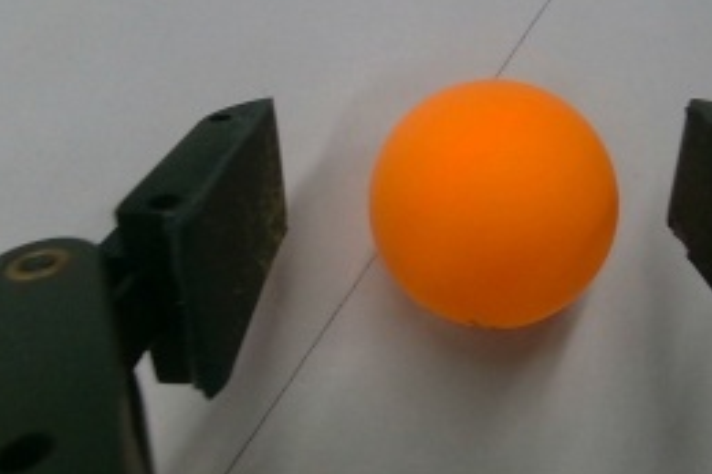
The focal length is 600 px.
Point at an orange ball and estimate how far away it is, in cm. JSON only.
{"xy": [494, 187], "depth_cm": 8.1}
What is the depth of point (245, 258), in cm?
8.1
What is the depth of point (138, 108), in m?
0.12
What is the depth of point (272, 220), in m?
0.09
